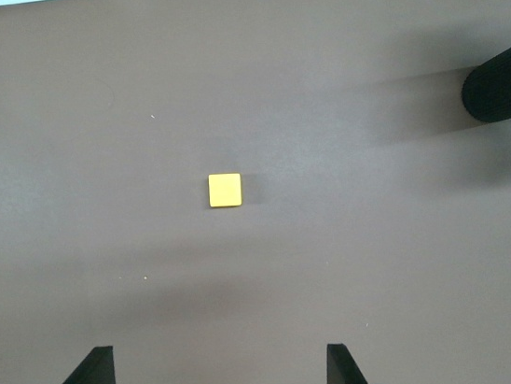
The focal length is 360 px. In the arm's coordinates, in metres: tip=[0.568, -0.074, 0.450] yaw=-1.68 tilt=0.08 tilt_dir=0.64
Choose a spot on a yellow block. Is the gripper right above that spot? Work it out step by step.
Yellow block: at (225, 185)
Spot straight below the gripper: (250, 239)
Offset right in the image ≈ -0.037 m
Offset up in the image ≈ 0.090 m
Image right, in the arm's axes = (cos(yaw), sin(yaw)) = (cos(-1.68), sin(-1.68)) = (-0.109, -0.994)
Image up, in the arm's axes = (-sin(yaw), cos(yaw)) = (0.994, -0.109)
Move = offset right × image right + offset up × image up = -0.037 × (-0.109, -0.994) + 0.090 × (0.994, -0.109) = (0.093, 0.027) m
New position = tip + move = (0.568, -0.074) + (0.093, 0.027) = (0.661, -0.047) m
Length of the move = √(0.093² + 0.027²) = 0.097 m
Lined up (within 0.02 m)? 0.097 ≥ 0.02, so no
